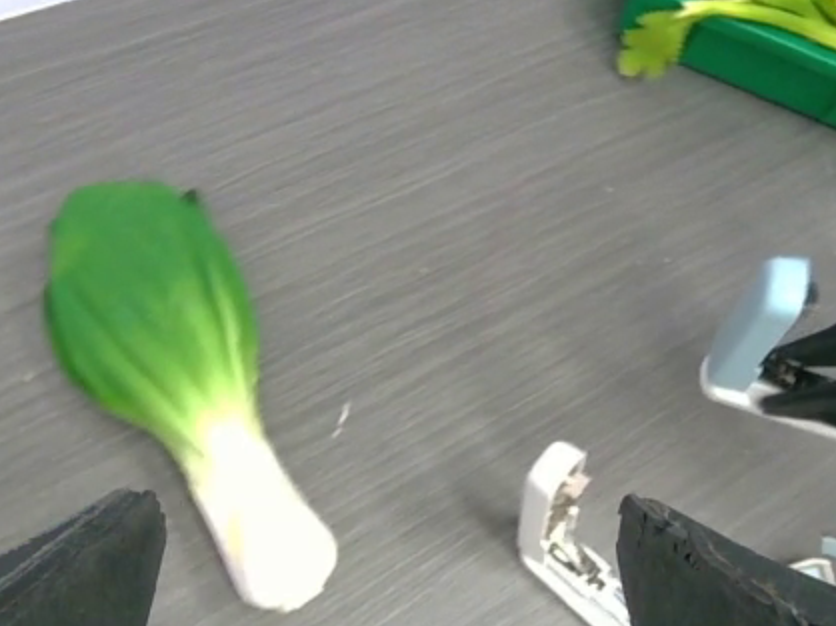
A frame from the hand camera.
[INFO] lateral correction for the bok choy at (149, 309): Left
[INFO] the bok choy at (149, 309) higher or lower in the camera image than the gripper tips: Higher
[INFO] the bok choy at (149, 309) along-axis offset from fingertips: 20.9 centimeters
